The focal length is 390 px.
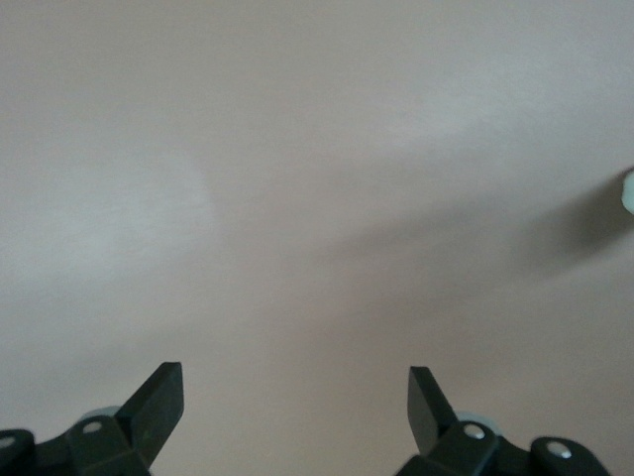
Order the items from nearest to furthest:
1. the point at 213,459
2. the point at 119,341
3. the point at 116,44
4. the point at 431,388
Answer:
the point at 431,388
the point at 116,44
the point at 119,341
the point at 213,459

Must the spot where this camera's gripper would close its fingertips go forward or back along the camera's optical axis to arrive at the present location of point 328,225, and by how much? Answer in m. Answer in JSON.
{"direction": "forward", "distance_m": 0.278}

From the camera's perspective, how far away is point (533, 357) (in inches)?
19.29

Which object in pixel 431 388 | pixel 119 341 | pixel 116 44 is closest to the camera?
pixel 431 388

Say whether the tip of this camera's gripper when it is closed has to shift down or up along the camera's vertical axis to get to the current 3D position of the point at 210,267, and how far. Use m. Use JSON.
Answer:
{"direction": "up", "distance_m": 0.034}

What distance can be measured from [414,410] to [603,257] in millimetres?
471

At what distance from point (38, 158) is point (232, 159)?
203 mm

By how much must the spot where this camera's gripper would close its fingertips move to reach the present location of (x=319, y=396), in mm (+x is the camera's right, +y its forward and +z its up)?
(10, 304, -126)

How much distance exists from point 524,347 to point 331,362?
0.249m

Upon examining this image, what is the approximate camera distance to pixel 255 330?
0.449m

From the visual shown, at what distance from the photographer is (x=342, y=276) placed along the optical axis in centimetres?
45.1

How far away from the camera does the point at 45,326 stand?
1.395 feet

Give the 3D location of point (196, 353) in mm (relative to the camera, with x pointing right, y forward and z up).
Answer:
(-144, 445, -129)

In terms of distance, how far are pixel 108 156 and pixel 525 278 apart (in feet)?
1.660

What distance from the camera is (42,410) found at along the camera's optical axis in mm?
437

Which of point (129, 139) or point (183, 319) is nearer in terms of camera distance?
point (129, 139)

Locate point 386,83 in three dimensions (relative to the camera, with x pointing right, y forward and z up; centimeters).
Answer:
(7.5, 42.8, 17.7)

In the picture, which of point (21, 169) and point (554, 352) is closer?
point (21, 169)

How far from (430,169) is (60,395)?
49.9 cm

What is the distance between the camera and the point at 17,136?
1.307 feet

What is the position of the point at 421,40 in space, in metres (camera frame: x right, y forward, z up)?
(0.113, 0.426, 0.225)

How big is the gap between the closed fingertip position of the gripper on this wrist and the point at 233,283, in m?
0.289

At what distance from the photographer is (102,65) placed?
398 mm

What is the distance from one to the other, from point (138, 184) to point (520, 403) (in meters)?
0.540

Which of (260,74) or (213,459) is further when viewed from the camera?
(213,459)

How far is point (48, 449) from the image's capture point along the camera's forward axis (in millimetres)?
100

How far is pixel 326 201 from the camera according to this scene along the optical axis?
17.25 inches
